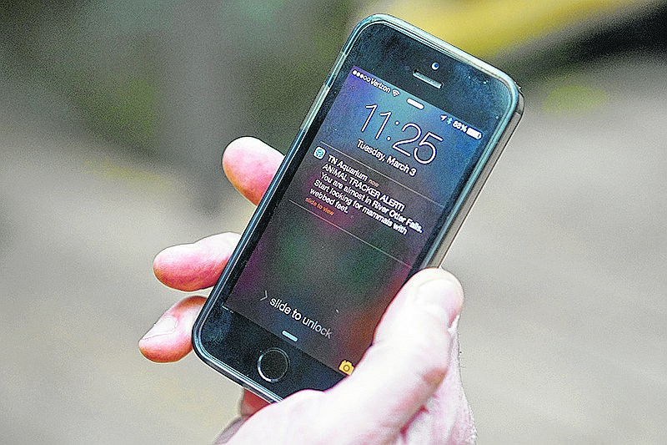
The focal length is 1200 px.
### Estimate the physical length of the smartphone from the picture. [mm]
End to end, the smartphone spans about 120 millimetres.

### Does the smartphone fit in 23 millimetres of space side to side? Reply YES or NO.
NO.

